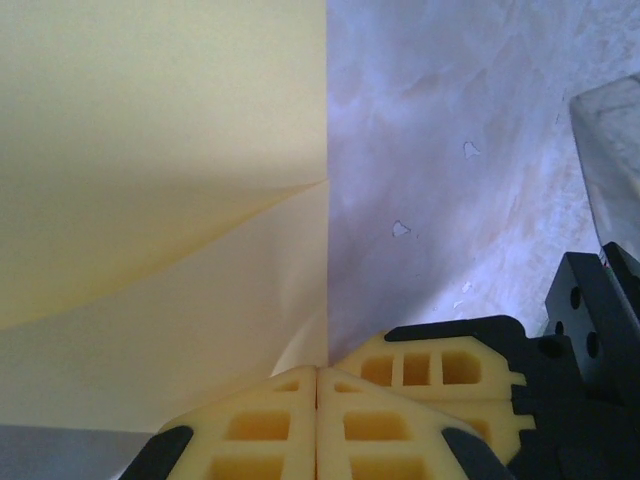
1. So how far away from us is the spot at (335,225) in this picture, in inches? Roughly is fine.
4
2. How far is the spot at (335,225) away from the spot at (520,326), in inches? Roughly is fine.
2
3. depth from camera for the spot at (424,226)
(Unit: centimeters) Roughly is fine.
15
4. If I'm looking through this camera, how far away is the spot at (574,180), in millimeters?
302
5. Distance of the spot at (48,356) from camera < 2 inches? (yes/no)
No
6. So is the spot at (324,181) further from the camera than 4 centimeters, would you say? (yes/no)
Yes
